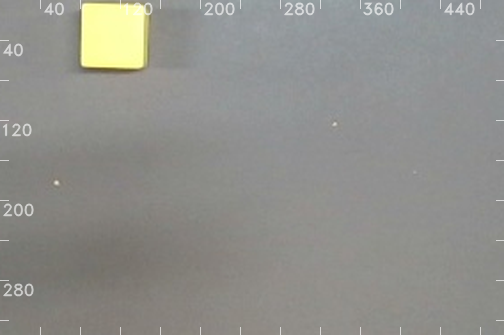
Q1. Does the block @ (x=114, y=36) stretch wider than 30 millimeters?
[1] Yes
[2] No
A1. 1

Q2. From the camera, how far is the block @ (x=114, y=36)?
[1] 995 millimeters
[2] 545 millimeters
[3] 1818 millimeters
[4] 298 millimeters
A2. 2

